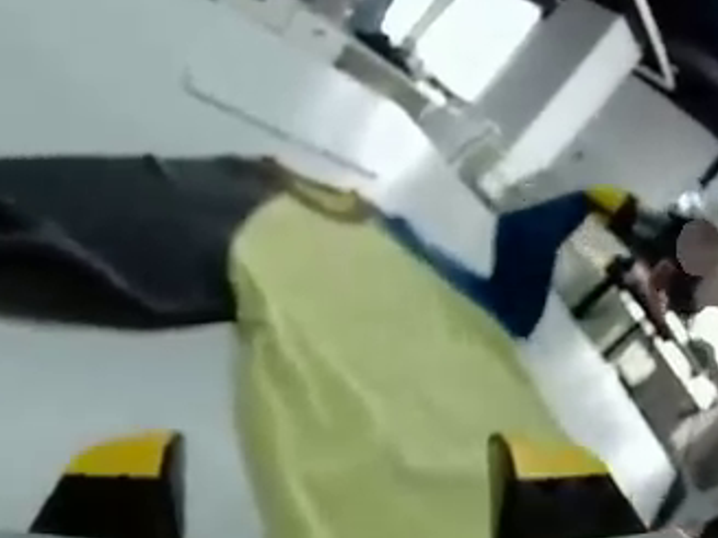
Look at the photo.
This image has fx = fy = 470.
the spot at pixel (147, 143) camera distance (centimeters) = 32
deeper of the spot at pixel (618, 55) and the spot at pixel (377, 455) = spot at pixel (618, 55)
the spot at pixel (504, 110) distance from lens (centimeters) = 420
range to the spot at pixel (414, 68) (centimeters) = 288
